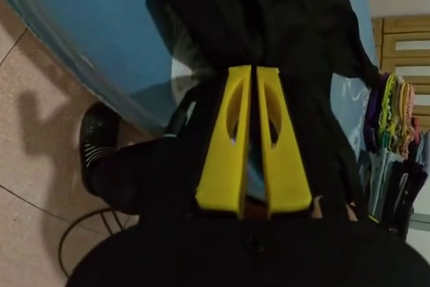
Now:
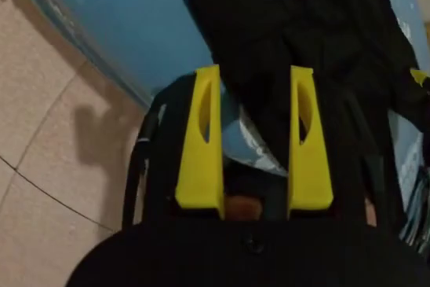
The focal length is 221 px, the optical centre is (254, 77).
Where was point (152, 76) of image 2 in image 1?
[82, 22]
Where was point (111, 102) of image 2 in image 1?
[49, 75]
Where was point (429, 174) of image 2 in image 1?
[371, 158]
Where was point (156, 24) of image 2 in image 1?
out of view
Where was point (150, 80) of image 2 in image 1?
[80, 27]
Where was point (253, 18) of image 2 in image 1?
out of view
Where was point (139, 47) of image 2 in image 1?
out of view
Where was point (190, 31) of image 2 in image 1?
out of view
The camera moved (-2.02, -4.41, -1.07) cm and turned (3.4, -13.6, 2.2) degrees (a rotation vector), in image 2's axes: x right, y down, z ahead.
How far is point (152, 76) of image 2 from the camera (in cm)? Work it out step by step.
In image 1: (82, 22)
Lens distortion: too large to triangulate
Depth ≈ 27.8 cm
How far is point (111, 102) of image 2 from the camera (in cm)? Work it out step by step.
In image 1: (49, 75)
Lens distortion: too large to triangulate
Depth ≈ 84.4 cm
